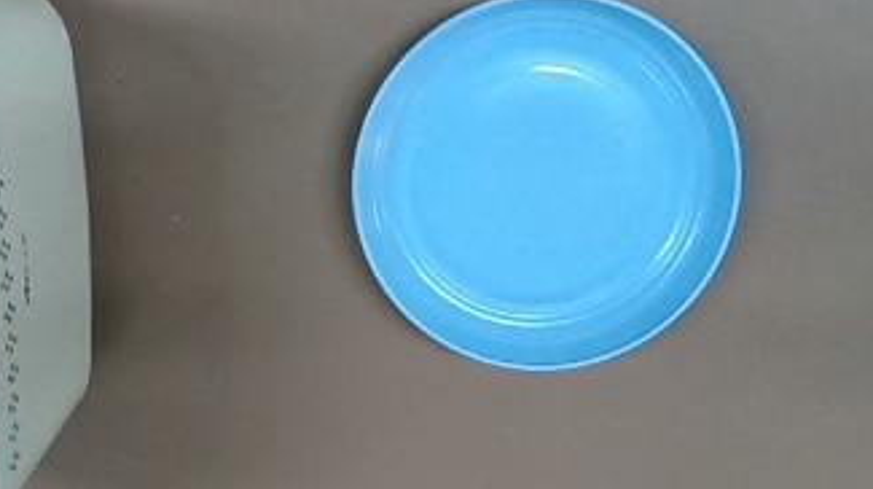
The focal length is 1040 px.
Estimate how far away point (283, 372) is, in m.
0.579
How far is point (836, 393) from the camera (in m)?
0.575
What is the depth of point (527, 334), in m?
0.558
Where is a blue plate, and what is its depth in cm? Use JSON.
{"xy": [549, 162], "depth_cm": 54.5}
